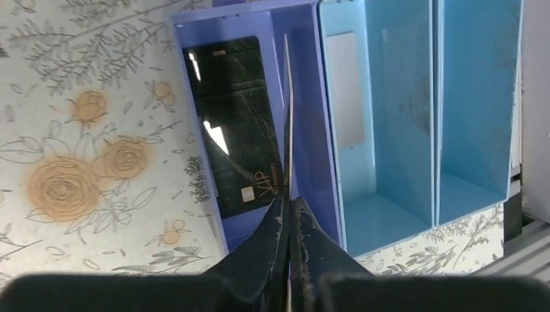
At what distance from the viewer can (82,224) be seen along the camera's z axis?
0.893 ft

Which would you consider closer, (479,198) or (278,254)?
(278,254)

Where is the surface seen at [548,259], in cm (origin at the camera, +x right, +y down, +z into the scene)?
(33.0, 12.5, 46.5)

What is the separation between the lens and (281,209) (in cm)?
12.8

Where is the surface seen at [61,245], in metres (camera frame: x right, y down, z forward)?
(-0.142, 0.060, 0.271)

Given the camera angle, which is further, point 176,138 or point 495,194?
point 495,194

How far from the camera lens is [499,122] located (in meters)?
0.29

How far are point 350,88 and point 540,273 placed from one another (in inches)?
14.36

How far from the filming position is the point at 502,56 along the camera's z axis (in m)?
0.28

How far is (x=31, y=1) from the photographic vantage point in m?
0.23

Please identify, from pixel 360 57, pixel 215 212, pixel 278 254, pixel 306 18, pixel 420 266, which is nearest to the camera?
pixel 278 254

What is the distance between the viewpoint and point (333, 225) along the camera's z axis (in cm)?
26.0

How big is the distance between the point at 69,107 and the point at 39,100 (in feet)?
0.05

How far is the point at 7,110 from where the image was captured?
239 millimetres

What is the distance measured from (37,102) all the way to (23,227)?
81mm

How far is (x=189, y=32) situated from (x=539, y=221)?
0.46 metres

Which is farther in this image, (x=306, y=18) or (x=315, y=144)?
(x=315, y=144)

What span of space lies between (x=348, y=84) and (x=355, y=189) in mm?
88

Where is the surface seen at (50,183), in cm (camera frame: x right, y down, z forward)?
(-14.1, 1.7, 25.8)

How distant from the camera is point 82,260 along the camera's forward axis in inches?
10.98

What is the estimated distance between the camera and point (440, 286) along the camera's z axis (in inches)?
1.25

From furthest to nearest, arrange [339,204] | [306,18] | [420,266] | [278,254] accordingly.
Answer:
[420,266], [339,204], [306,18], [278,254]

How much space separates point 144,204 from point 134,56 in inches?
3.95
